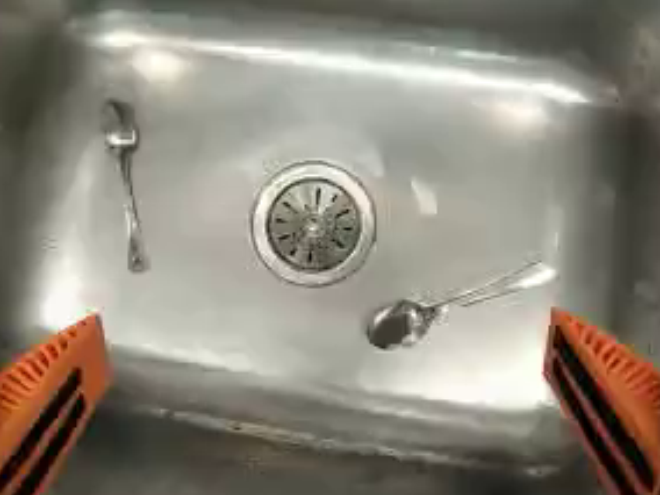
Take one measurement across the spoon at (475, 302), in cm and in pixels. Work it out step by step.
Real span ≈ 16.7 cm
Edges: (369, 333), (552, 280)
Span in the image = √((552 − 369)² + (333 − 280)²) = 191 px
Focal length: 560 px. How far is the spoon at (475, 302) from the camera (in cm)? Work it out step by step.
Distance from the camera = focal length × real span ÷ span in the image = 560 × 16.7 ÷ 191 = 49.0 cm
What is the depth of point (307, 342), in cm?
49.3
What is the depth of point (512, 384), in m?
0.471
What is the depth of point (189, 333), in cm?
49.8
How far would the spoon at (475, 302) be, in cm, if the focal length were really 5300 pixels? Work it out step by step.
Distance from the camera = focal length × real span ÷ span in the image = 5300 × 16.7 ÷ 191 = 463.4 cm
